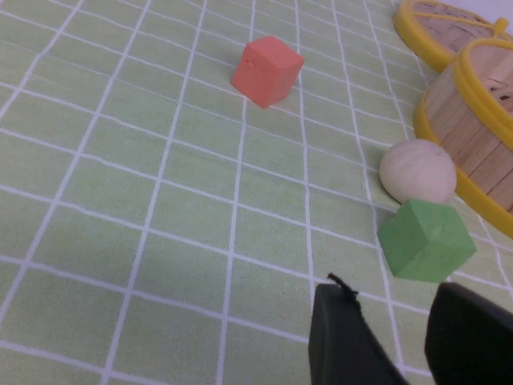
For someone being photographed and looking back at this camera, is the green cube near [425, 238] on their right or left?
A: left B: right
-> A
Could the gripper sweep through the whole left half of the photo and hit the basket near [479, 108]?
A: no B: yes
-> A
